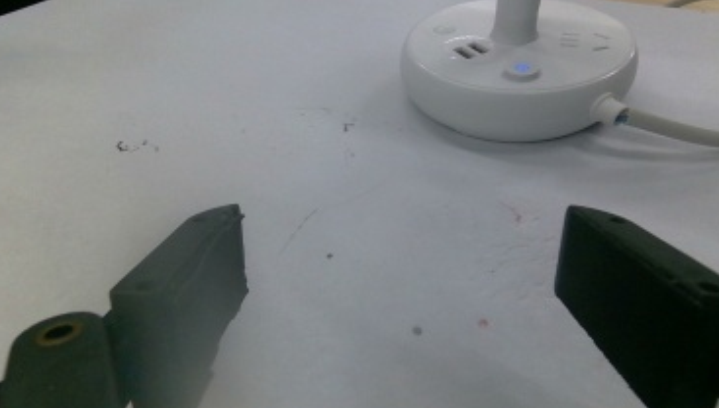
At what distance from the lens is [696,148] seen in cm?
18.8

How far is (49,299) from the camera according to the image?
169 mm

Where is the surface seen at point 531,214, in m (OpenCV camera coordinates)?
(0.070, 0.004, 0.171)

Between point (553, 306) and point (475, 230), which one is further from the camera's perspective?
point (475, 230)

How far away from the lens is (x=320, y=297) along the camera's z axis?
6.10 inches

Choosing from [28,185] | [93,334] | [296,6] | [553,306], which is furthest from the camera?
[296,6]

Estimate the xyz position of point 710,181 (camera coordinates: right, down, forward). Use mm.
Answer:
(144, -9, 172)

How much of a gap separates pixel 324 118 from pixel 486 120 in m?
0.091

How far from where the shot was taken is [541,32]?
21.9cm

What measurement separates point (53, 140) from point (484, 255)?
10.17 inches

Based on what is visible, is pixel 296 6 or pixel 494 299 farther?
pixel 296 6

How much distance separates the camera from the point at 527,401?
12.1cm

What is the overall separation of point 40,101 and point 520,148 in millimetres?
317

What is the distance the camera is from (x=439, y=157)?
20.3 cm

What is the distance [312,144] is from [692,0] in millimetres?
303

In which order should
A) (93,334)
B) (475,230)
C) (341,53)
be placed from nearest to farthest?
(93,334)
(475,230)
(341,53)

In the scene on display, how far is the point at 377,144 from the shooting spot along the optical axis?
217mm

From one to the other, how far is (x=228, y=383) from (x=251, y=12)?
33.5cm

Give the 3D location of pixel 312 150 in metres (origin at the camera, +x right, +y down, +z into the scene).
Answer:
(-0.024, -0.028, 0.220)

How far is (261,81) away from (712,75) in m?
0.262

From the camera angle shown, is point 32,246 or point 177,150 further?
point 177,150

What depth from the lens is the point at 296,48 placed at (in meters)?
0.310

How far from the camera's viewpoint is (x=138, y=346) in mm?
66
